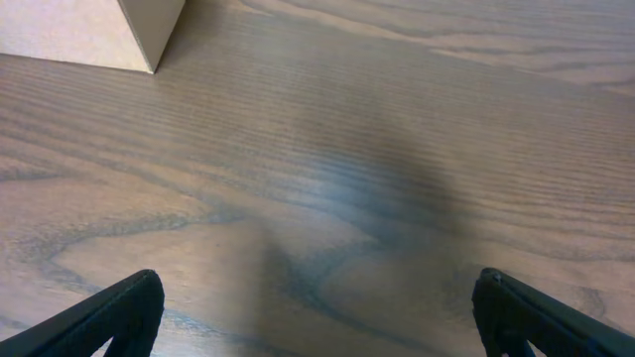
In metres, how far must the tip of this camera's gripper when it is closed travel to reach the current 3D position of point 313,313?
0.084

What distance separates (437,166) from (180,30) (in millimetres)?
223

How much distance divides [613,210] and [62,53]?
395 millimetres

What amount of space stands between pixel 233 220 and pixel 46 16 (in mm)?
170

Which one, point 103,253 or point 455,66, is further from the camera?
point 455,66

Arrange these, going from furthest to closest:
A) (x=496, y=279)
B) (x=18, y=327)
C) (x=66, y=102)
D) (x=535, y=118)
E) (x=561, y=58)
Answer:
(x=561, y=58) > (x=535, y=118) > (x=66, y=102) > (x=18, y=327) > (x=496, y=279)

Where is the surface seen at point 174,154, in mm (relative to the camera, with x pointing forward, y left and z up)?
(203, 89, 15)

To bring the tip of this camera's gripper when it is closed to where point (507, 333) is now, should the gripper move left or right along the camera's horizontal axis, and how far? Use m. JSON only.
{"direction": "right", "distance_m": 0.047}

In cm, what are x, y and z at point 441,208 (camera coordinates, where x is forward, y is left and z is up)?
(20.6, -8.1, -2.0)

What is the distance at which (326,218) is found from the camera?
0.638 feet

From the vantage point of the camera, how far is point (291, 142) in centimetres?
21.7

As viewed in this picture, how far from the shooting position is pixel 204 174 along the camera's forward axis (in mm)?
200

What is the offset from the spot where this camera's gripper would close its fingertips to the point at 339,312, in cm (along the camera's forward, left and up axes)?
(7.6, -1.4, -3.8)

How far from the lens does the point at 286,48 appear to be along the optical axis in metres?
0.258

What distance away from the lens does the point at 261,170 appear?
8.07 inches

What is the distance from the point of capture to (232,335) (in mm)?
161

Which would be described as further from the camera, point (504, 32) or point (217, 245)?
point (504, 32)

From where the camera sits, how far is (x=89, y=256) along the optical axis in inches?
6.73

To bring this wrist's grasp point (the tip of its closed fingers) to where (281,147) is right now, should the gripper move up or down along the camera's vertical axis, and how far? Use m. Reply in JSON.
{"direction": "up", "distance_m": 0.055}

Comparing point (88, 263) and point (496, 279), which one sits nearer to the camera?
point (496, 279)

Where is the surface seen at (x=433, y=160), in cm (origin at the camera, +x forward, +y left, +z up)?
(22.2, -8.2, 1.2)

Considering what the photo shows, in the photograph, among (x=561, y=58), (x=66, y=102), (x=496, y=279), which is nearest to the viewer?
(x=496, y=279)

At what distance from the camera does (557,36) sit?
0.994 ft

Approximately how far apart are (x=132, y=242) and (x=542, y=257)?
24.3 centimetres

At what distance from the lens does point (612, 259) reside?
0.662 ft

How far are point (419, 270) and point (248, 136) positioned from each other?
136mm

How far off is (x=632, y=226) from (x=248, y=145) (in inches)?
10.33
